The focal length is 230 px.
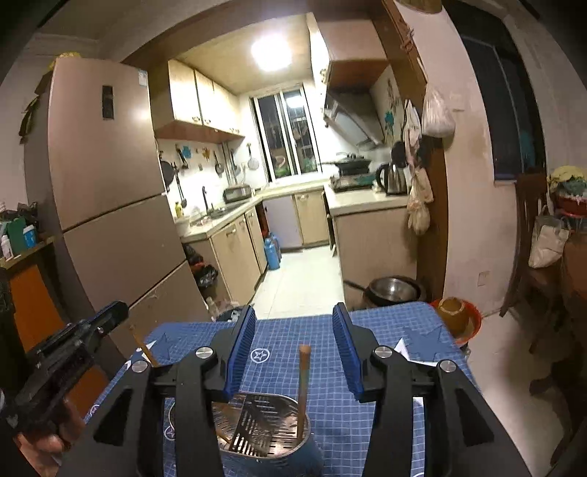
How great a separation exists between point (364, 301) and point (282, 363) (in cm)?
97.6

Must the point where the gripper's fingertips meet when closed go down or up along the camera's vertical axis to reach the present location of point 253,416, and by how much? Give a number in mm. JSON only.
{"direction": "down", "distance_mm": 155}

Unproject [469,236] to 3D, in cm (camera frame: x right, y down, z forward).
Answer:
(93.1, -7.1, 91.9)

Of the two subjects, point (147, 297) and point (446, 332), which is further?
point (147, 297)

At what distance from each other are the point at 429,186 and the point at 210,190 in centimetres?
231.1

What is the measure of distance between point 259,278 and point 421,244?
155.6 centimetres

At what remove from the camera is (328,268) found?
2299 mm

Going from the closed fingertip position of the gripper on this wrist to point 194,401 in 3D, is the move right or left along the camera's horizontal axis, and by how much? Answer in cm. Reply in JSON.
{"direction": "left", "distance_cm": 3.2}

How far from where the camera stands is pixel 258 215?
8.814 ft

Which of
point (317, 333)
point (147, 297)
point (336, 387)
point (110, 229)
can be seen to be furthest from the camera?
point (147, 297)

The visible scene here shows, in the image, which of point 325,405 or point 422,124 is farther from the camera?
point 422,124

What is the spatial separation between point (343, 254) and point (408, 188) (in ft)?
1.927

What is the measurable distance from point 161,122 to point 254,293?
1.688 m

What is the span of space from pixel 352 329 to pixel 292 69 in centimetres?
300.9

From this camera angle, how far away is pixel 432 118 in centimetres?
70.3

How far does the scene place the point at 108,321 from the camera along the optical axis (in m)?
0.134

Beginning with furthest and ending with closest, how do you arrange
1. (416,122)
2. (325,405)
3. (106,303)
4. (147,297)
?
(416,122) > (147,297) > (106,303) > (325,405)

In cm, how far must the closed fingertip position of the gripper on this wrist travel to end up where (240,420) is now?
16.4

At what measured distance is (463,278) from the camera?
1.007 meters

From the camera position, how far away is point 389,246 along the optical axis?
1289mm

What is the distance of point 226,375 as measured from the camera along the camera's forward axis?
0.070 metres

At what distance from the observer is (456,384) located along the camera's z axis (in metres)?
0.053

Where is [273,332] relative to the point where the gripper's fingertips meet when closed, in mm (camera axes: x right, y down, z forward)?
(-46, 152, 361)

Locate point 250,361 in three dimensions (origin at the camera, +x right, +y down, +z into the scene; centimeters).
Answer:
(-8.6, 22.6, 41.4)

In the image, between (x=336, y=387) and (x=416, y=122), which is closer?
(x=336, y=387)

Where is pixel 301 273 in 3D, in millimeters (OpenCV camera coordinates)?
(86, 243, 2333)

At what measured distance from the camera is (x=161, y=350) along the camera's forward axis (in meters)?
0.474
